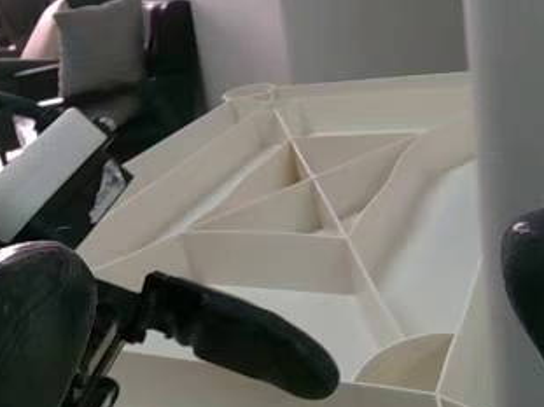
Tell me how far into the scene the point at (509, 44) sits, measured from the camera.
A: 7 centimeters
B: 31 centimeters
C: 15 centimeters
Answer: C
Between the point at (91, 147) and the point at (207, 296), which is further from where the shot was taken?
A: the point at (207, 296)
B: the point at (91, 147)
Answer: A
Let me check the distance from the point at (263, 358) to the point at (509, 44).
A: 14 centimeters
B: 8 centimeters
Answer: A
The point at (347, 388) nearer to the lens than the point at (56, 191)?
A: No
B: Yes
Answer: A
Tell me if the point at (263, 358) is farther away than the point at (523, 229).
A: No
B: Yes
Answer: B
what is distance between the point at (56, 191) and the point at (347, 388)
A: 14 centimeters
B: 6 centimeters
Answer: A
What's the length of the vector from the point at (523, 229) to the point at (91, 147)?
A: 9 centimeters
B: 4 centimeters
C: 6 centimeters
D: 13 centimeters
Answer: D
